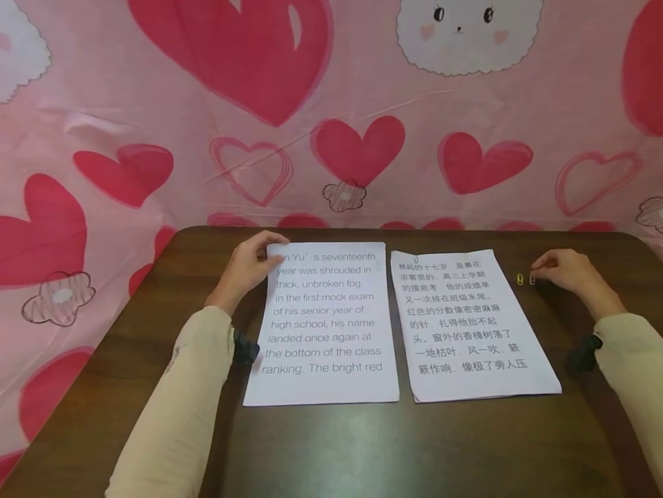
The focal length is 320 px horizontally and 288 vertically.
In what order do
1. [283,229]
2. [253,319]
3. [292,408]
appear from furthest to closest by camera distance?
[283,229], [253,319], [292,408]

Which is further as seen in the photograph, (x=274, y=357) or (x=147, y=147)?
(x=147, y=147)

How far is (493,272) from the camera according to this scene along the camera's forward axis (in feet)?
1.900

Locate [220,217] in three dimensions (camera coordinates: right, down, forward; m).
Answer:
(-0.237, -0.076, 0.720)

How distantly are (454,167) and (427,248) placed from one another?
0.606 feet

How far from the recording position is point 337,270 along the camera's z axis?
0.579m

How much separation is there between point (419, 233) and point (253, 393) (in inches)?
18.00

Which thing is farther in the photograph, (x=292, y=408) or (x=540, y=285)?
(x=540, y=285)

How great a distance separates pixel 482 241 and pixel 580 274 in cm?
21.9

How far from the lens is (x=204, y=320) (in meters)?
0.407

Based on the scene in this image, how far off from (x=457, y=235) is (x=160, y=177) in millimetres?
597

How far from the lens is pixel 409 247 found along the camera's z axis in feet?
2.127

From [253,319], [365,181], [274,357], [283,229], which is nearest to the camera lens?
[274,357]

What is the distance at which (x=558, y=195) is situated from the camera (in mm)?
575

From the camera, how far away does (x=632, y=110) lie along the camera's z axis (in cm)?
43.8

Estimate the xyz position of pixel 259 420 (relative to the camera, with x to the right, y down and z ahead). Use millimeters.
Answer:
(-94, 251, 435)

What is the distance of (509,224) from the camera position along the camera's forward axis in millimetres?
650

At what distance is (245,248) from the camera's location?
51.0cm

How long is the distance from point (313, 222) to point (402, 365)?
0.378m

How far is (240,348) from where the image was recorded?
441mm

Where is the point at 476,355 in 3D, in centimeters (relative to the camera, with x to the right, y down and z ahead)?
(22.2, 18.1, 47.1)

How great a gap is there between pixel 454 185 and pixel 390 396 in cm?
42.1

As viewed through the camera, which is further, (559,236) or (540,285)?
(559,236)
